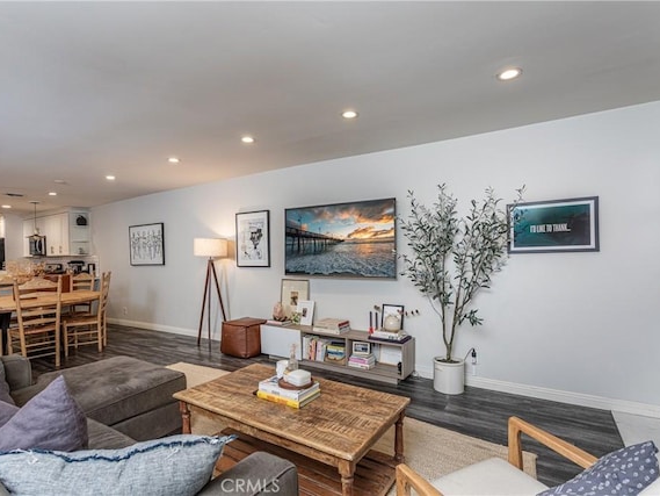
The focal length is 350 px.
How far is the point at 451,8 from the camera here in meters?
1.59

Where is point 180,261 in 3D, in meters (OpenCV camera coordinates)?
(-2.48, 0.23, 5.67)

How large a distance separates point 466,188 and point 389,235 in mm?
875

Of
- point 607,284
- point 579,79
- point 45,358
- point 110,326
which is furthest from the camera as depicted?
point 110,326

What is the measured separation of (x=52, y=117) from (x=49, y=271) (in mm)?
6390

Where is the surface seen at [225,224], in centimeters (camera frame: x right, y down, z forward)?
(-156, -35, 511)

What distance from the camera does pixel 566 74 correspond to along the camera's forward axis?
220 cm

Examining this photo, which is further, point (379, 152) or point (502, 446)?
point (379, 152)

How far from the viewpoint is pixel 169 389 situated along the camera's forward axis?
2393mm

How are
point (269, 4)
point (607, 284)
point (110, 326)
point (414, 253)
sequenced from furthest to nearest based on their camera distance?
point (110, 326)
point (414, 253)
point (607, 284)
point (269, 4)

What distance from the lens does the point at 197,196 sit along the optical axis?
5.39m

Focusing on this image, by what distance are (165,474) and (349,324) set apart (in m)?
3.21

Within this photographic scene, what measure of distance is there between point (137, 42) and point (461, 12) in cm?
159

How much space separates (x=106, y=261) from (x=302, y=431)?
6.82 meters

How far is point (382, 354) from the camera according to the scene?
3.69m

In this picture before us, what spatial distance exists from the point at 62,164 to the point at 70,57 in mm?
2684

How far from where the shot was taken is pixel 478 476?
133cm

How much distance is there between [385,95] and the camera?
8.04 feet

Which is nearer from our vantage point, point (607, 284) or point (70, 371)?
point (70, 371)

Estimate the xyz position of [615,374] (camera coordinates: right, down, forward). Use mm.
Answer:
(2250, 998, 2773)

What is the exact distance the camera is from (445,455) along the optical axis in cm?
218

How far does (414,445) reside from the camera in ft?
7.53

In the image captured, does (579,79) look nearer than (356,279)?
Yes
